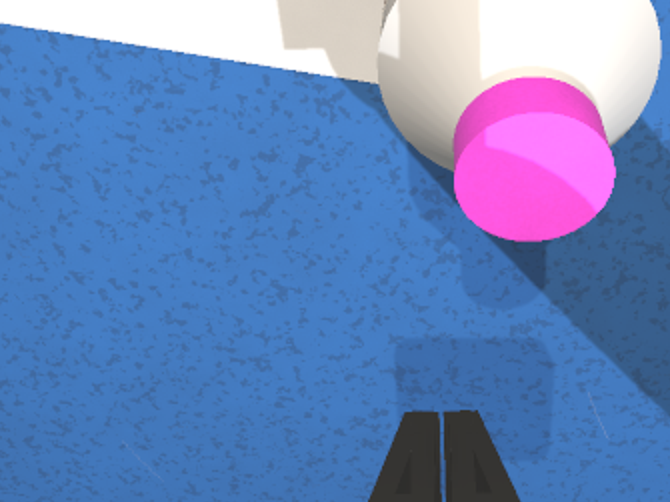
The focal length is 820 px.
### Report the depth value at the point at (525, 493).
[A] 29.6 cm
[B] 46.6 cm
B

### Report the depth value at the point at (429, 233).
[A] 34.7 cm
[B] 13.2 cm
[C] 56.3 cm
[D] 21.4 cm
A

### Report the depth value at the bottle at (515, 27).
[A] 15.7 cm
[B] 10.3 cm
A

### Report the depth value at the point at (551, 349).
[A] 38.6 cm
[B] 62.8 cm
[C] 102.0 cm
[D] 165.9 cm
A

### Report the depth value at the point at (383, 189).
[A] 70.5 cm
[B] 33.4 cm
B

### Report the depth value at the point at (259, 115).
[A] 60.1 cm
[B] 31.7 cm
B

